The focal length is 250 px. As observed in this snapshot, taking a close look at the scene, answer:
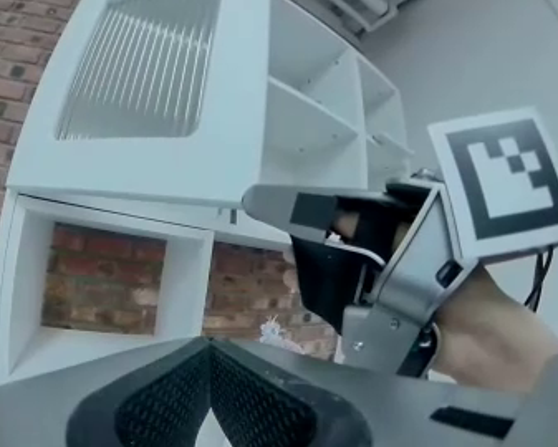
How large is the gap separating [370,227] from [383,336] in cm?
5.7

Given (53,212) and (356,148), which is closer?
(53,212)

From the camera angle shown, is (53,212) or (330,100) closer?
(53,212)

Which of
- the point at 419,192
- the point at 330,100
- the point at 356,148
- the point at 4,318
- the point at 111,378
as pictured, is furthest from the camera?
the point at 330,100

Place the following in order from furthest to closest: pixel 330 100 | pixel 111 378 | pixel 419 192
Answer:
pixel 330 100 → pixel 419 192 → pixel 111 378

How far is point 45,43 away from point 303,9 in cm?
123.7

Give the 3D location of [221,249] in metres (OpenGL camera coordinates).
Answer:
(-0.163, -0.075, -0.701)

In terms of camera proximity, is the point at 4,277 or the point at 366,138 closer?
the point at 4,277

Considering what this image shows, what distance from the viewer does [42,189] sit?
0.193m

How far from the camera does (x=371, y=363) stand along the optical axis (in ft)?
0.415

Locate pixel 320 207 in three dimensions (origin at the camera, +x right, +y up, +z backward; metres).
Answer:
(0.023, 0.009, -0.144)

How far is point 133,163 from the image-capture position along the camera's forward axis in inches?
7.57

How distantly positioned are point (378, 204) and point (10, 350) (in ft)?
1.367

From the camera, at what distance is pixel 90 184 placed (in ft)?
0.626

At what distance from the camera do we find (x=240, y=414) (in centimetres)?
8.4

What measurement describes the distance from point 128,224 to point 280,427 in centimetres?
30.4

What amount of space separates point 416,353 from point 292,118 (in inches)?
22.70

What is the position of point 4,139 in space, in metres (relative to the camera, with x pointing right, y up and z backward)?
(-0.620, 0.202, -0.336)

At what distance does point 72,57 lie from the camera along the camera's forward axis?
21.9 centimetres

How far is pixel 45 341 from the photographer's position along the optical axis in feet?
0.960

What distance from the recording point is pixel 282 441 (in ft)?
0.228

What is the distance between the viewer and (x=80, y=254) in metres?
0.454

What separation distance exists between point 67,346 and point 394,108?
3.880 ft
